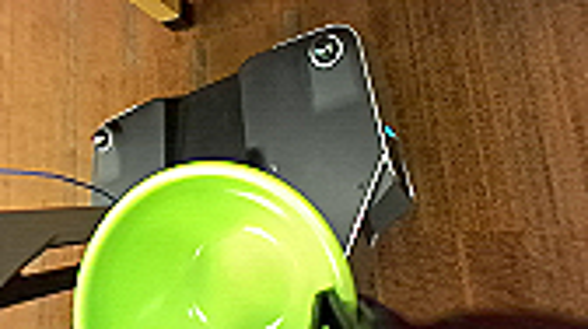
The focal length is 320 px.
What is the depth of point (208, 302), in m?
0.166
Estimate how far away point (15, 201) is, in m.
1.298
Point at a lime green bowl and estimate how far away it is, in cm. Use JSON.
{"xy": [211, 253], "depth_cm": 17.9}
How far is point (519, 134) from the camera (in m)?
0.645
